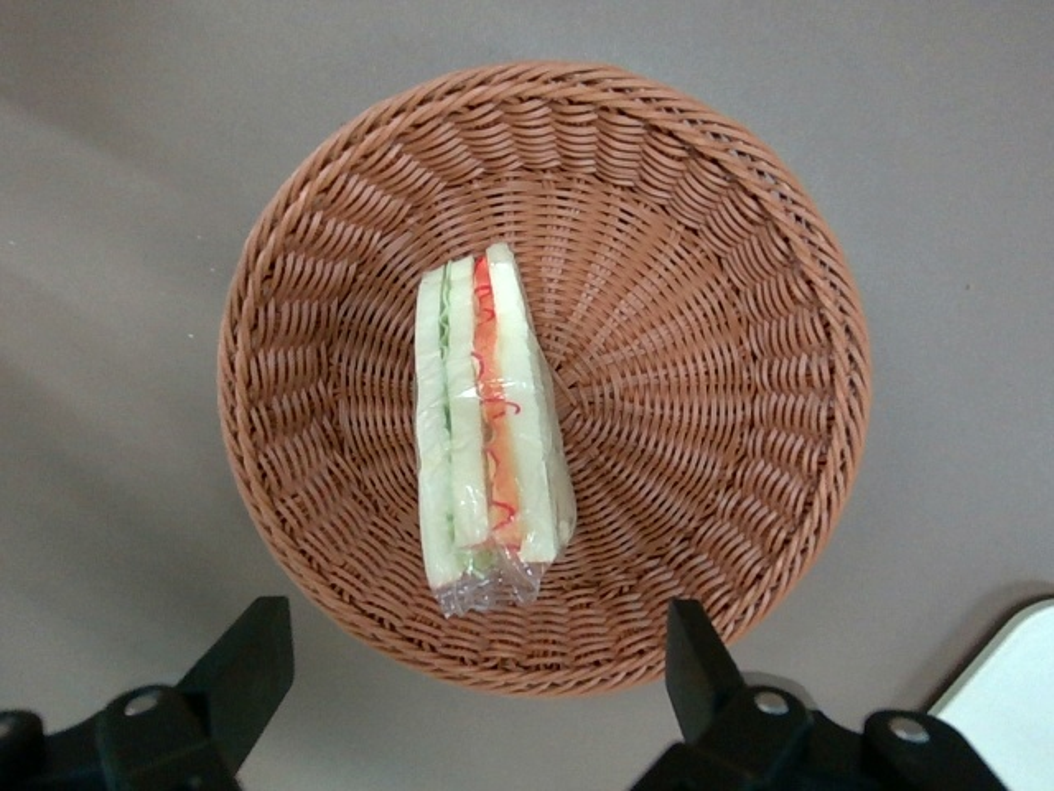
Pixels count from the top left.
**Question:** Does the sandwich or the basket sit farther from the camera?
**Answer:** the basket

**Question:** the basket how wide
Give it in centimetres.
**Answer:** 28.7 centimeters

